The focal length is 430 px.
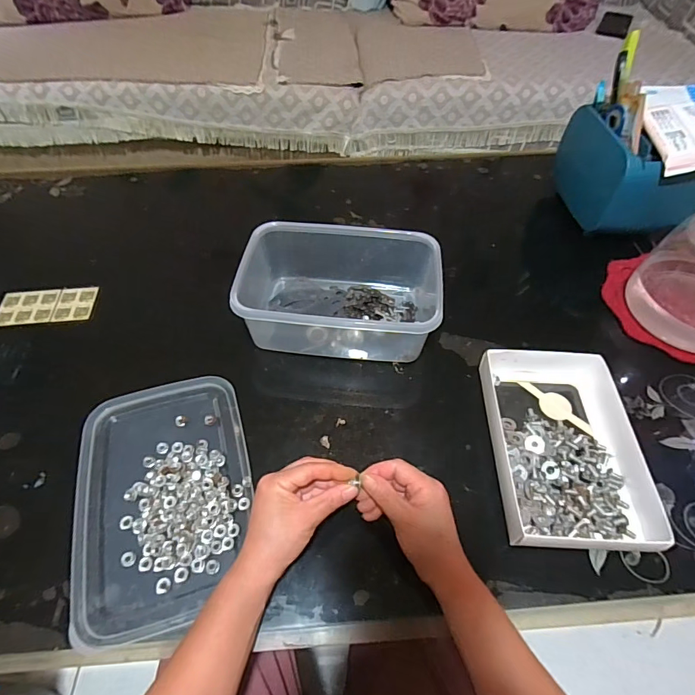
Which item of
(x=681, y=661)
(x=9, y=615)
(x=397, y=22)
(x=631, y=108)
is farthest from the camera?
(x=397, y=22)

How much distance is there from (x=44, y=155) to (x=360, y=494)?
4.596ft

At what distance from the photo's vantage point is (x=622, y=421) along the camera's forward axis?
461 mm

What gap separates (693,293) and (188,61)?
4.192 feet

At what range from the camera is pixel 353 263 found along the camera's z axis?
2.060 ft

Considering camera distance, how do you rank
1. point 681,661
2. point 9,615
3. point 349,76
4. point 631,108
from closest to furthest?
point 9,615, point 631,108, point 681,661, point 349,76

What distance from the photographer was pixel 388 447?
477mm

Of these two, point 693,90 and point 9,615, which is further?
point 693,90

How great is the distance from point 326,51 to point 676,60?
968 millimetres

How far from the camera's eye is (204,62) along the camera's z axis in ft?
3.762

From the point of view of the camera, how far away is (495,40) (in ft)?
4.072

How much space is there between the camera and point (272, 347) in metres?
0.551

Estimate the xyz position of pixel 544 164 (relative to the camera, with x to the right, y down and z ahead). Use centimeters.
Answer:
(36.8, -34.2, 79.8)

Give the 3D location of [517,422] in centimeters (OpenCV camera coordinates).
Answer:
(19.2, 8.4, 49.0)

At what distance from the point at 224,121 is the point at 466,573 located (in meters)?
1.198

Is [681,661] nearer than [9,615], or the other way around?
[9,615]

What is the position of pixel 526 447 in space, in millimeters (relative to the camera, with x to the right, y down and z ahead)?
(189, 106, 459)

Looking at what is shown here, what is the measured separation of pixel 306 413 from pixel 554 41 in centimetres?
140.1

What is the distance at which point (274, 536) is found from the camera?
0.365 meters

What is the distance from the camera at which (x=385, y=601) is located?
1.293ft

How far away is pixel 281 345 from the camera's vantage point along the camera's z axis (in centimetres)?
55.3

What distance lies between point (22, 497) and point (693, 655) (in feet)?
3.314

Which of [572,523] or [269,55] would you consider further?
[269,55]
